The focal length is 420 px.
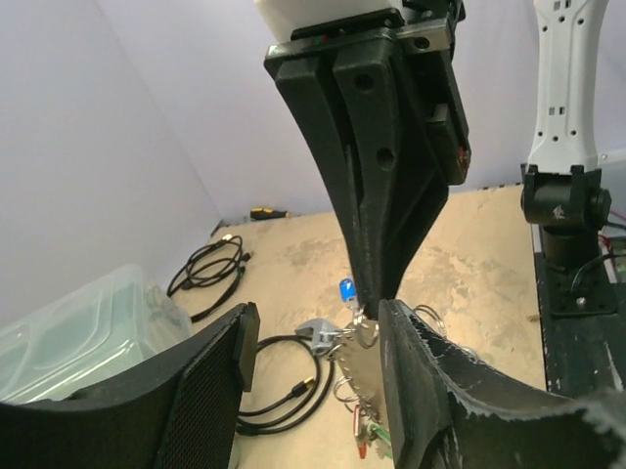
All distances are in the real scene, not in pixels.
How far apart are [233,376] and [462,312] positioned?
49.1cm

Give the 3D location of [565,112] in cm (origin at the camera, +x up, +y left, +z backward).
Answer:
(13.0, -27.1, -43.2)

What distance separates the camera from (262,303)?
0.736 m

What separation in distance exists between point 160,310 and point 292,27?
0.406 meters

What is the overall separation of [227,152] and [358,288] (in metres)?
0.856

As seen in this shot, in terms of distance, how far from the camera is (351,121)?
173mm

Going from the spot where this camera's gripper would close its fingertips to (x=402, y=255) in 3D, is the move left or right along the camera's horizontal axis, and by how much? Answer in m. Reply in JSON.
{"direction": "right", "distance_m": 0.043}

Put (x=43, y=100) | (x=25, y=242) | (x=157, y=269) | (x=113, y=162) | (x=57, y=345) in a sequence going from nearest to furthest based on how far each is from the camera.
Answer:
(x=57, y=345), (x=25, y=242), (x=43, y=100), (x=113, y=162), (x=157, y=269)

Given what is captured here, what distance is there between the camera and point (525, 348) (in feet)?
1.532

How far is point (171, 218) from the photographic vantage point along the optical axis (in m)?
0.984

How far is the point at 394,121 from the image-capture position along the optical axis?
0.546ft

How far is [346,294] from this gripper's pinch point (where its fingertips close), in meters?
0.519

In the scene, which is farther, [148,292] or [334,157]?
[148,292]

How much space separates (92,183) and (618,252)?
877 millimetres

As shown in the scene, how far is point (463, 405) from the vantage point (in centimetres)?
6.2

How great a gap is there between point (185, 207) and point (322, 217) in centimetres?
34.1

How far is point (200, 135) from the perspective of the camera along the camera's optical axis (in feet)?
3.272

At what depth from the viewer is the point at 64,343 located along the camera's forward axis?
1.385 feet

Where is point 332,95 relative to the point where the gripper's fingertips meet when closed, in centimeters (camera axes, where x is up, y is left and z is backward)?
(8.2, -0.5, -2.5)

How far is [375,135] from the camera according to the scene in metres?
0.172

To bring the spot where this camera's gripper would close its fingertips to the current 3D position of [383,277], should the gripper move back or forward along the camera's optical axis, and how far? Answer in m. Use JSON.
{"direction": "forward", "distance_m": 0.049}

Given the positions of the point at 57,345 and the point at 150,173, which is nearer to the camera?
the point at 57,345

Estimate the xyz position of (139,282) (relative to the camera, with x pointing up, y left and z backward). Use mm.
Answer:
(-57, 202, -505)

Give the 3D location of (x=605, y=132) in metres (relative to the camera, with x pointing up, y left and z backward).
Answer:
(0.176, -0.504, -0.688)

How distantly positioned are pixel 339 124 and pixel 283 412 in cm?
43.8

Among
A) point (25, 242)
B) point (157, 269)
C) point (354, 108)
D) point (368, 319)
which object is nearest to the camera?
point (354, 108)

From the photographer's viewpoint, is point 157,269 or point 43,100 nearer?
point 43,100
